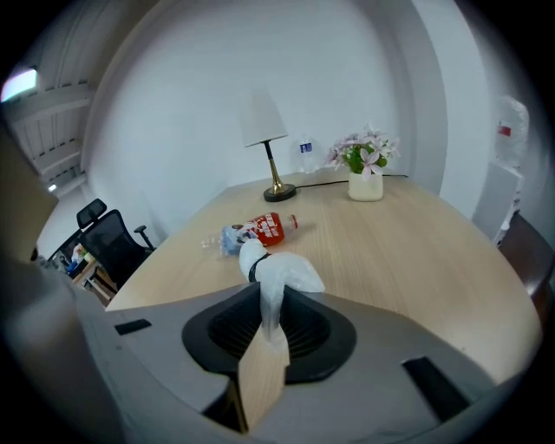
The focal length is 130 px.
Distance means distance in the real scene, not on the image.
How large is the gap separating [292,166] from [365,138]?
0.532 metres

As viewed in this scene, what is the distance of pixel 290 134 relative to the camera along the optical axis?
649 millimetres

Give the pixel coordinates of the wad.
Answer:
(279, 274)

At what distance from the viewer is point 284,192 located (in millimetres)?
466

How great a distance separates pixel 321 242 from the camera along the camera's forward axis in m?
0.247

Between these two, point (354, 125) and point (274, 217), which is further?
point (354, 125)

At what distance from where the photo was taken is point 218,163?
0.819m

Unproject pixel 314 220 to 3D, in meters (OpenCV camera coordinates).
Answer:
(0.098, -0.003, 0.314)

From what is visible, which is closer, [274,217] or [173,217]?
[274,217]

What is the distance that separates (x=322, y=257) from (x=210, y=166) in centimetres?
94.4

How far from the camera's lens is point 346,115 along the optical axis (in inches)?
20.88

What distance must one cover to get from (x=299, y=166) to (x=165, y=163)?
1.107m

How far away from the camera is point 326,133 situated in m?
0.607

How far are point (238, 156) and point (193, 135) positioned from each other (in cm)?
37.7

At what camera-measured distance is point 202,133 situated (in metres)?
0.717

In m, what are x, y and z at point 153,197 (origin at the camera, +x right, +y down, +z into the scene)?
(-1.301, -0.265, 1.108)

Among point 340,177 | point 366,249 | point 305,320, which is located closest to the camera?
point 305,320

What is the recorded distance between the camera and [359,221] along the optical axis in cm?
26.5
